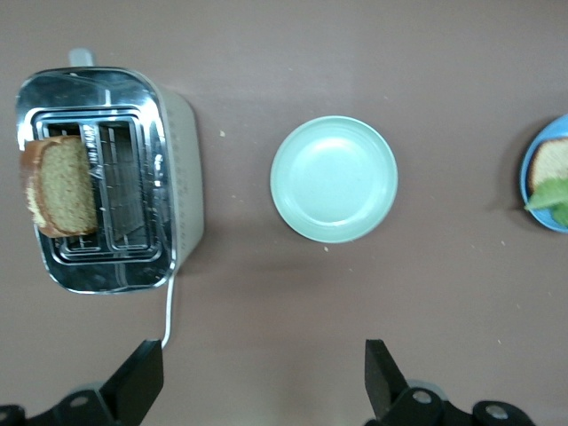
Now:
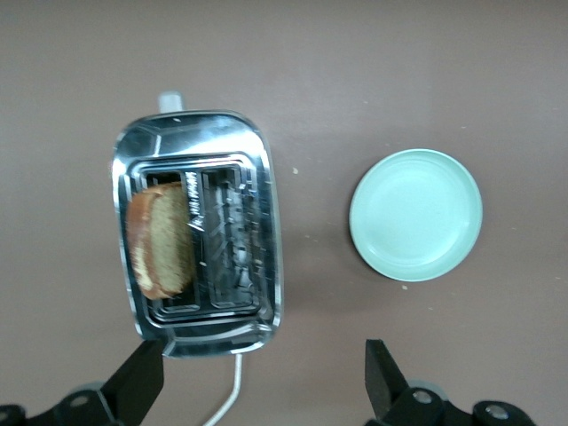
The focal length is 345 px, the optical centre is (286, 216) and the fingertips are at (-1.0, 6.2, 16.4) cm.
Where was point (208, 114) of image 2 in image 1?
[102, 71]
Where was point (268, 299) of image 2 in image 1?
[165, 244]
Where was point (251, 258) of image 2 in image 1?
[148, 206]
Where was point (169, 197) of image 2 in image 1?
[72, 147]
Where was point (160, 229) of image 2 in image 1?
[58, 174]
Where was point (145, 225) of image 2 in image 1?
[37, 169]
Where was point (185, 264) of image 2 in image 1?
[91, 209]
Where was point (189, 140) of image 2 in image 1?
[86, 94]
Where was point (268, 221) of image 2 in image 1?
[163, 173]
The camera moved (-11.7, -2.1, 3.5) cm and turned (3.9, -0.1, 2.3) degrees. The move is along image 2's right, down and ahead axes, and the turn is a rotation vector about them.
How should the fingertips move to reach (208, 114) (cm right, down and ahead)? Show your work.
Match in image 1: (102, 71)
Lens distortion: small
With the camera's turn undone = (102, 71) rotated by (-3.9, 0.1, -2.3) degrees = (102, 105)
Parallax in x = 102 − 208 = -106 px
Pixels from centre = 102 − 286 = -184 px
Depth = (focal length × move right − pixels from centre × move ahead) ÷ parallax = (345 × (-11.7) − (-184) × 3.5) ÷ (-106) = (-4036.5 − (-644)) ÷ (-106) = -3392.5 ÷ (-106) = 32.0 cm
Right of the camera = (x − centre x) × depth ÷ focal length = (208 − 286) × 32.0 ÷ 345 = -7.2 cm
Down from the camera = (y − centre y) × depth ÷ focal length = (114 − 216) × 32.0 ÷ 345 = -9.5 cm
From the fingertips = (right, down, depth) − fingertips = (-7.2, -9.5, 32.0) − (-1.0, 6.2, 16.4) = (-6.2, -15.7, 15.6) cm
Is that point where the fingertips would close? no
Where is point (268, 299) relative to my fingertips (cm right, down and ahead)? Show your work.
Match in image 1: (165, 244)
Lens distortion: small
With the camera's turn undone = (165, 244) rotated by (-3.9, 0.1, -2.3) degrees = (166, 273)
Parallax in x = 166 − 268 = -102 px
Pixels from centre = 166 − 286 = -120 px
Depth = (focal length × move right − pixels from centre × move ahead) ÷ parallax = (345 × (-11.7) − (-120) × 3.5) ÷ (-102) = (-4036.5 − (-420)) ÷ (-102) = -3616.5 ÷ (-102) = 35.5 cm
Right of the camera = (x − centre x) × depth ÷ focal length = (268 − 286) × 35.5 ÷ 345 = -1.9 cm
Down from the camera = (y − centre y) × depth ÷ focal length = (299 − 216) × 35.5 ÷ 345 = 8.5 cm
From the fingertips = (right, down, depth) − fingertips = (-1.9, 8.5, 35.5) − (-1.0, 6.2, 16.4) = (-0.9, 2.3, 19.1) cm
Is that point where the fingertips would close? no
